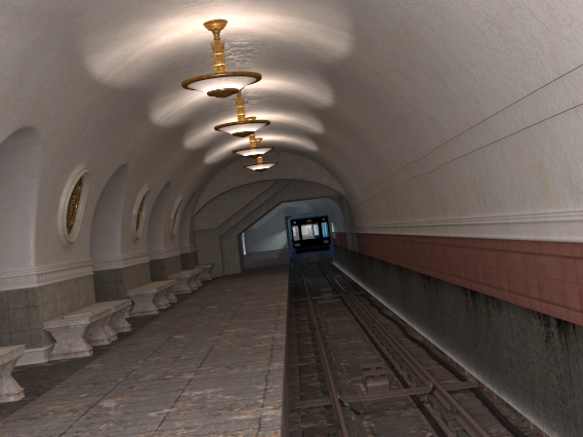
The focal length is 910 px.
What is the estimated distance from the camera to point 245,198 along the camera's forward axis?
1235 inches

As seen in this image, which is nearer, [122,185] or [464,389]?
[464,389]

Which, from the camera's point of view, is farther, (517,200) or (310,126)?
(310,126)

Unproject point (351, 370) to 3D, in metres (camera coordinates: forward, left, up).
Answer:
(15.46, -1.02, -2.56)

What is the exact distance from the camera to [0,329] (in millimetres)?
11884

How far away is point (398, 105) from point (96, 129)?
4367 millimetres

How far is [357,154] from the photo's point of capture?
67.4 feet

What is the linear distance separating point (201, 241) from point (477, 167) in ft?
74.3

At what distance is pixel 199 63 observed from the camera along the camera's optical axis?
13537 mm

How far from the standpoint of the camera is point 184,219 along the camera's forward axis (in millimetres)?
29781

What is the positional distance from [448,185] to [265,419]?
248 inches

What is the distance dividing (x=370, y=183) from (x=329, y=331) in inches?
144

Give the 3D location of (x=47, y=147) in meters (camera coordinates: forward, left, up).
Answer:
(11.45, 3.07, 0.90)

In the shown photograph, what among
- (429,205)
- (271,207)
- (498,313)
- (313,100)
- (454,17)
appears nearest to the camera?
(454,17)

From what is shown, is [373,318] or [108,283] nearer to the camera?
[108,283]

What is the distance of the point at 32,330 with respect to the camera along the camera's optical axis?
11.9m

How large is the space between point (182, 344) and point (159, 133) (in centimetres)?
621

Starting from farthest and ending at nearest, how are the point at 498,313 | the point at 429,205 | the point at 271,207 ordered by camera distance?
the point at 271,207 → the point at 429,205 → the point at 498,313

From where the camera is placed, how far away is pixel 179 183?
24191mm

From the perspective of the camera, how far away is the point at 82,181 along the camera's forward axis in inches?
544

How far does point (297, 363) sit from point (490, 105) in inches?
341

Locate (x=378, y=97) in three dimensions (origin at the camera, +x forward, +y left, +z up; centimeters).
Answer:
(1320, -127, 176)

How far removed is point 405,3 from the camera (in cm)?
835
